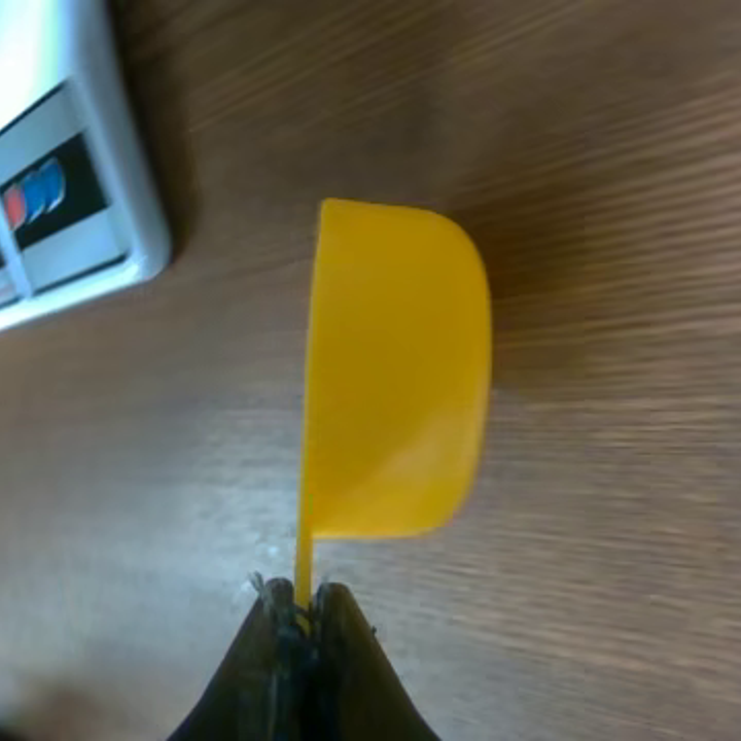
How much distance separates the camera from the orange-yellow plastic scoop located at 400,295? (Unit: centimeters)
Approx. 10.5 cm.

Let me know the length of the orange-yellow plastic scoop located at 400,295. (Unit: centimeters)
Approx. 5.6 cm.

